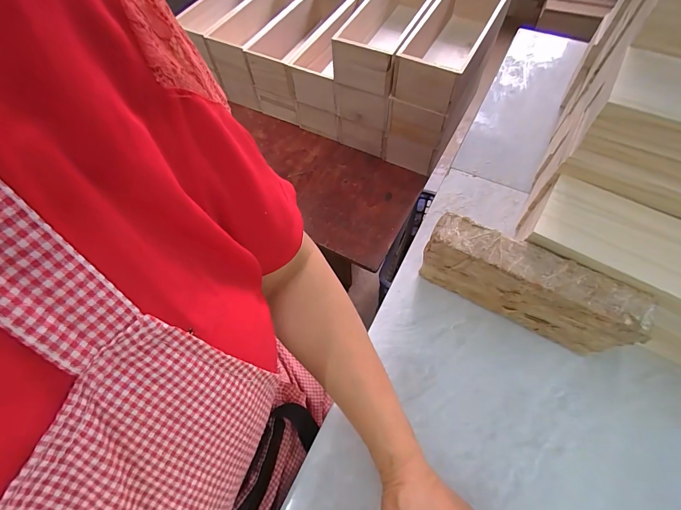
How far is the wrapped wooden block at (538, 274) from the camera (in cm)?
37.4
